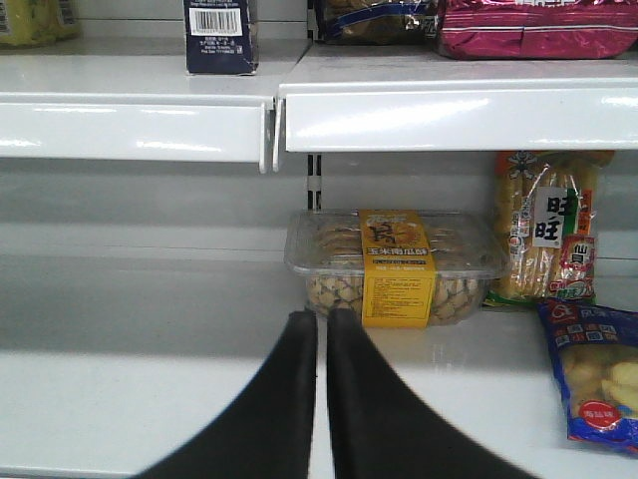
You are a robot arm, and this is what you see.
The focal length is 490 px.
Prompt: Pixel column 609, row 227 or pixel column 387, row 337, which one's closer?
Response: pixel column 387, row 337

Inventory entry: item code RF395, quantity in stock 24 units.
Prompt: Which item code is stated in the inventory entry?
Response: RF395

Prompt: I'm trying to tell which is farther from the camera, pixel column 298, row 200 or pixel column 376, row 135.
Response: pixel column 298, row 200

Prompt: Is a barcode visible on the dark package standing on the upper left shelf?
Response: Yes, a barcode is visible on that package.

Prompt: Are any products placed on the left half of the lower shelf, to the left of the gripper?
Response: No, that part of the lower shelf is empty.

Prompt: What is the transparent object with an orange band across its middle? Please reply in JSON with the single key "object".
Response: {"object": "plastic food container"}

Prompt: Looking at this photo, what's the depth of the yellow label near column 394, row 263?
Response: 526 millimetres

